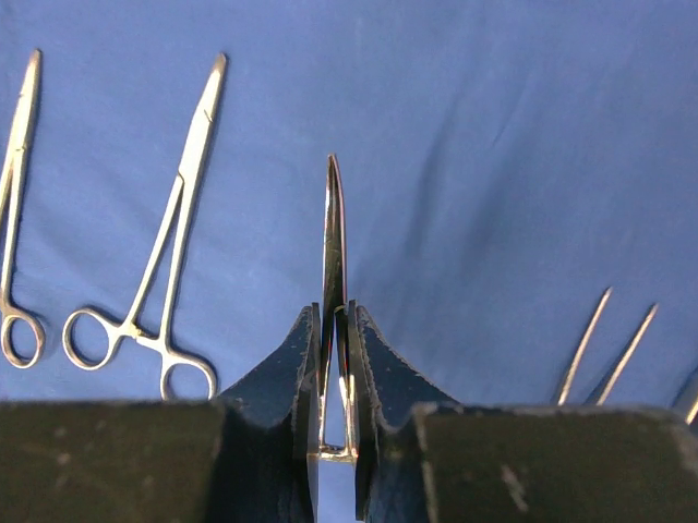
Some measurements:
camera depth of the spot at pixel (250, 317)	17.9 cm
distance the spot at pixel (250, 317) to the spot at pixel (65, 365)	9.1 cm
Distance (the spot at pixel (132, 184), the spot at pixel (418, 338))	11.9 cm
range to the spot at pixel (132, 184)	17.2 cm
the spot at pixel (65, 365) behind the spot at pixel (418, 338) (depth)	3.2 cm
closer to camera (the spot at pixel (199, 81) vs the spot at pixel (109, 259))	the spot at pixel (199, 81)
